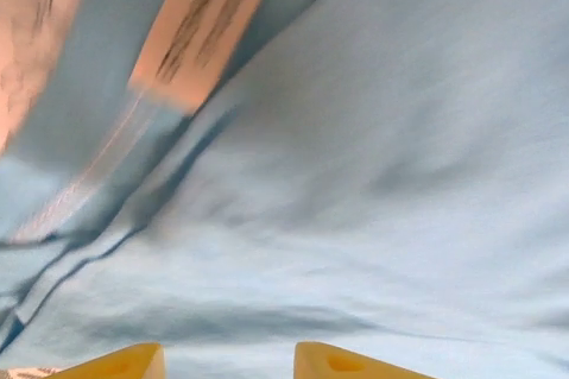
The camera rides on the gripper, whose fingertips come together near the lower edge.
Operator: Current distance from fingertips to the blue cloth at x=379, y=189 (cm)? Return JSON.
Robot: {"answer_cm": 6.0}
